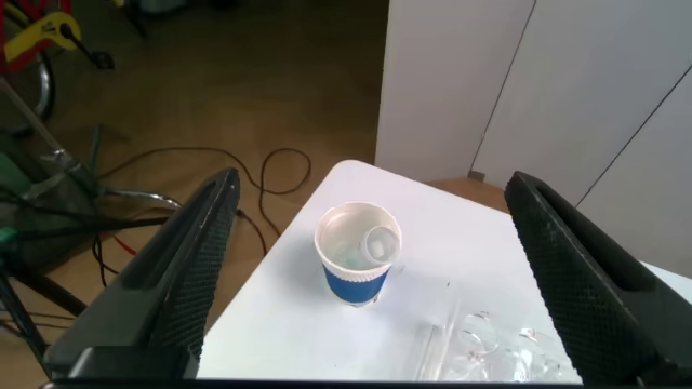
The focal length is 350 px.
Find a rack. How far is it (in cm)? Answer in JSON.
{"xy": [488, 346], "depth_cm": 30.6}
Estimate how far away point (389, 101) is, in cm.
111.0
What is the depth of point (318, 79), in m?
2.045
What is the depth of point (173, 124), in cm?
182.0
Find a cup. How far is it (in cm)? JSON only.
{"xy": [359, 256], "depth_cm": 31.9}
